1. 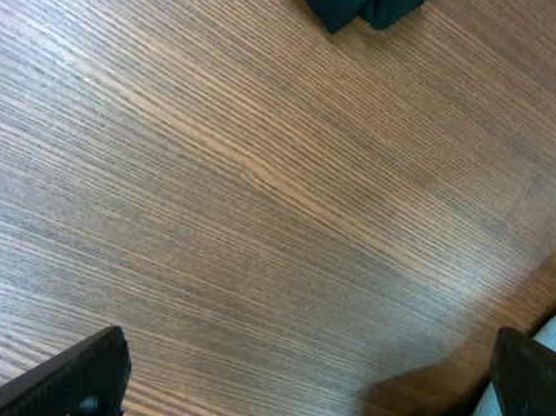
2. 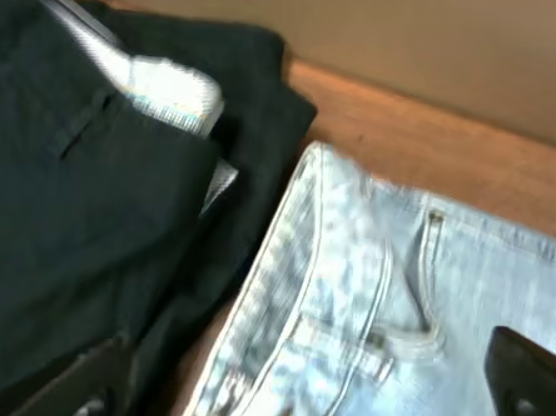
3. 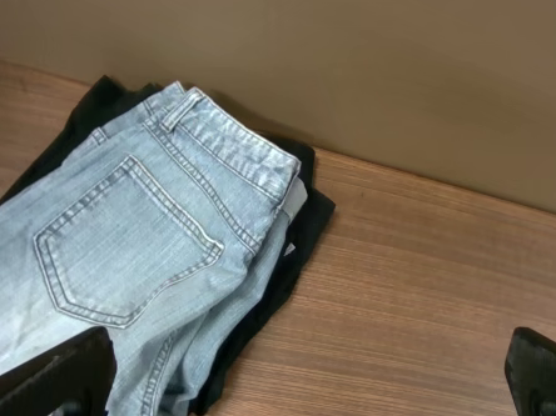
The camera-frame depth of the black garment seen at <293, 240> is forty-two centimetres.
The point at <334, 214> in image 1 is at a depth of twenty-three centimetres.
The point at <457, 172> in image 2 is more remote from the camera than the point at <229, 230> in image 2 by five centimetres.
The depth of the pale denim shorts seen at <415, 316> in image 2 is twenty-four centimetres.
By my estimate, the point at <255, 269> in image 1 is twenty-two centimetres from the camera.
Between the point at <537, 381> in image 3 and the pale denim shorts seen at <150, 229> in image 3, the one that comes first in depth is the point at <537, 381> in image 3.
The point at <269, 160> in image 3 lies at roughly thirty-five centimetres from the camera.
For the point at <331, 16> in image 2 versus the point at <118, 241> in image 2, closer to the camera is the point at <118, 241> in image 2.
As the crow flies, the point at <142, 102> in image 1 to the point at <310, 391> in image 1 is nineteen centimetres.
